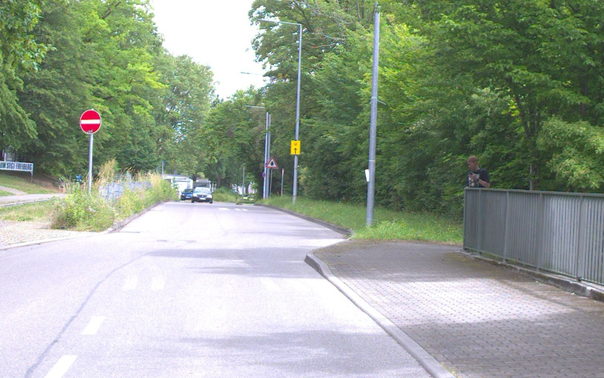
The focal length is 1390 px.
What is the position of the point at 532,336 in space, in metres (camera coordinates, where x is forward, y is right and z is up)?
(12.53, 2.07, -1.32)

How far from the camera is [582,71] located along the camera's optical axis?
20202 mm

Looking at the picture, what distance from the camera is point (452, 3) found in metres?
21.1

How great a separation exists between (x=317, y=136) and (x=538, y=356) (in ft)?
179

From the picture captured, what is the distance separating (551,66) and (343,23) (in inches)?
1684

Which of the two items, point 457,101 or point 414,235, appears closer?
point 414,235

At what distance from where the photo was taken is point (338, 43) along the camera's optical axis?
65041mm

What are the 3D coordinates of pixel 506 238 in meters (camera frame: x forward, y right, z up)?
(21.46, 3.16, -0.76)

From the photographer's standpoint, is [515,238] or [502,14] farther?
[502,14]

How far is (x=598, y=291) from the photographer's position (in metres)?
15.9

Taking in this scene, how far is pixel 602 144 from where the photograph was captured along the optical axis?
1827 centimetres

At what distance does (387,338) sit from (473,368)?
6.79 ft

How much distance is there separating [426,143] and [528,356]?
97.1ft

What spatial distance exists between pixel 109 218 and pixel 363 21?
30.3 m

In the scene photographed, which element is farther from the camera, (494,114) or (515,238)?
(494,114)

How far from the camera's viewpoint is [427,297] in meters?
16.5

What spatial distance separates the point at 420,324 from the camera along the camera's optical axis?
1371cm

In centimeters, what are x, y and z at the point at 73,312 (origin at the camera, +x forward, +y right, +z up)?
(1464, -241, -130)

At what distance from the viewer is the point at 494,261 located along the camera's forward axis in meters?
21.9

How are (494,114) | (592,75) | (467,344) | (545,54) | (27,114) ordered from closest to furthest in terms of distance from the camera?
1. (467,344)
2. (592,75)
3. (545,54)
4. (494,114)
5. (27,114)

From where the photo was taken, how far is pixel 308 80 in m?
67.9

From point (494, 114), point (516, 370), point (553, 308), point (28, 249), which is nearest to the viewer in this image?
point (516, 370)

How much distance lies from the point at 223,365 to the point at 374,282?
8005 millimetres
